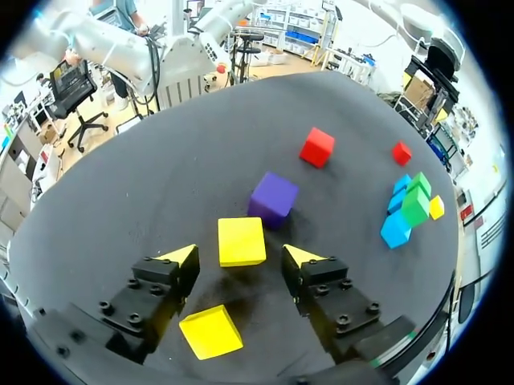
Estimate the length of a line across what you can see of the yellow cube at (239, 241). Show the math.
True size ≈ 3.0 cm
Endpoints: (218, 243), (264, 239)
Apparent size = √((264 − 218)² + (243 − 239)²) = 46 px
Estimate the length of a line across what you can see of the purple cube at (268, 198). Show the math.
True size ≈ 3.2 cm
Endpoints: (253, 191), (291, 210)
Apparent size = √((291 − 253)² + (210 − 191)²) = 42 px
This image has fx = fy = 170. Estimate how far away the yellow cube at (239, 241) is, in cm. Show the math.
Depth = focal length × true size ÷ apparent size = 170 × 3.0 ÷ 46 = 11.1 cm
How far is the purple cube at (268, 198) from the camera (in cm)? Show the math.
Depth = focal length × true size ÷ apparent size = 170 × 3.2 ÷ 42 = 13.0 cm
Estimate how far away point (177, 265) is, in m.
0.074
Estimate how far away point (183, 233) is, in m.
0.136
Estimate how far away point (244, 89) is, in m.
0.279
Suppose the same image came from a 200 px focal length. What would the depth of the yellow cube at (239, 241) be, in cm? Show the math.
Depth = focal length × true size ÷ apparent size = 200 × 3.0 ÷ 46 = 13.0 cm
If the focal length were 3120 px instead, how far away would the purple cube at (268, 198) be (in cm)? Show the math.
Depth = focal length × true size ÷ apparent size = 3120 × 3.2 ÷ 42 = 237.7 cm
